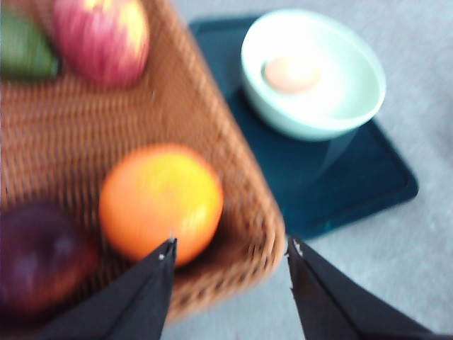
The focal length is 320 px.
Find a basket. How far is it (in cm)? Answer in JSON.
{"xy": [68, 127], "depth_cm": 26.0}
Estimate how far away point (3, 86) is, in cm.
26.1
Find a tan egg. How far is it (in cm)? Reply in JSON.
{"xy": [290, 74], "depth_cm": 33.7}
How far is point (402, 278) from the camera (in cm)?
28.4
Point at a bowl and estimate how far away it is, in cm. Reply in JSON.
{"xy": [347, 97], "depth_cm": 33.3}
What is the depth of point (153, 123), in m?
0.282
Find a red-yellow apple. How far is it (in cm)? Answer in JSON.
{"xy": [101, 35], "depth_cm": 23.0}
